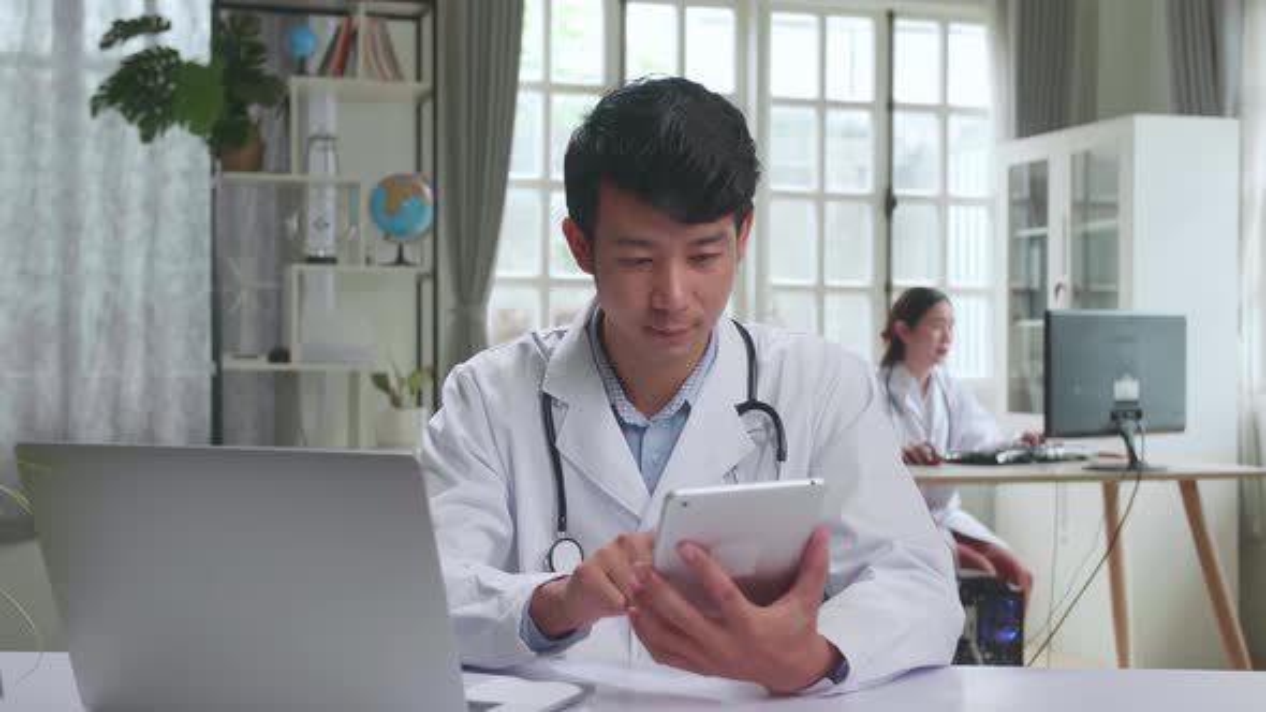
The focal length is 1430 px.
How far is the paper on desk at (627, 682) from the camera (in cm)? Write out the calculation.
Opposite edges: (516, 671), (767, 693)
Actual span ~ 24.1 cm
Span in the image = sqrt((767 - 516)**2 + (693 - 671)**2) = 252 px
Depth = focal length * actual span / span in the image = 1430 * 24.1 / 252 = 136.8 cm
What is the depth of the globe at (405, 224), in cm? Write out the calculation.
Opposite edges: (401, 173), (401, 264)
Actual span ~ 30.9 cm
Span in the image = 264 - 173 = 91 px
Depth = focal length * actual span / span in the image = 1430 * 30.9 / 91 = 485.6 cm
